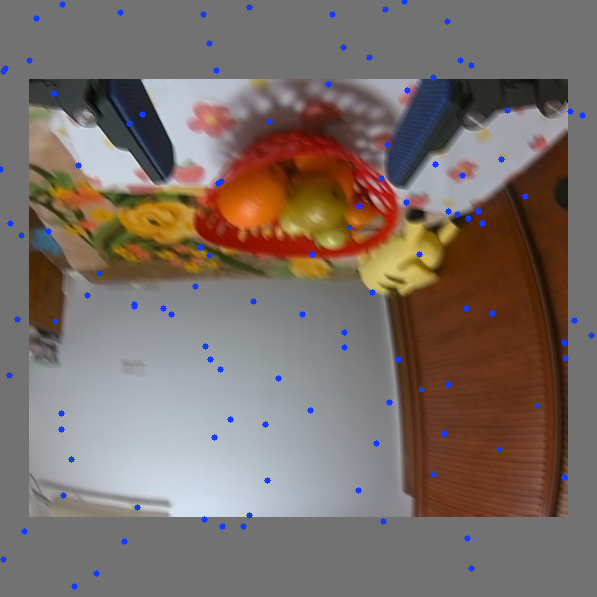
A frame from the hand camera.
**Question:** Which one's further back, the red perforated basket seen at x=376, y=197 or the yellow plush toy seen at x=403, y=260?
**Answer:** The yellow plush toy.

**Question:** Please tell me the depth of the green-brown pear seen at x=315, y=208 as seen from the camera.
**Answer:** 299 mm.

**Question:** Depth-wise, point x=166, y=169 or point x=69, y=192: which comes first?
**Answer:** Point x=166, y=169.

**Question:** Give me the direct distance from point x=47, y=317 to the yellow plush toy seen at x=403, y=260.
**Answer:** 2096 mm.

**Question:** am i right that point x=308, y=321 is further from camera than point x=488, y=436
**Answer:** Yes.

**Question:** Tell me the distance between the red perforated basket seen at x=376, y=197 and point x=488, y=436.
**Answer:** 951 mm.

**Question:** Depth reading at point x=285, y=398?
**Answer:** 2080 mm.

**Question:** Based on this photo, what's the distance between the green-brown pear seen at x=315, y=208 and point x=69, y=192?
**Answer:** 841 mm.

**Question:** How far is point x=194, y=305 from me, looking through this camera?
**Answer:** 2109 mm.

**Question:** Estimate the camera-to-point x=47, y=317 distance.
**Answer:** 1523 mm.

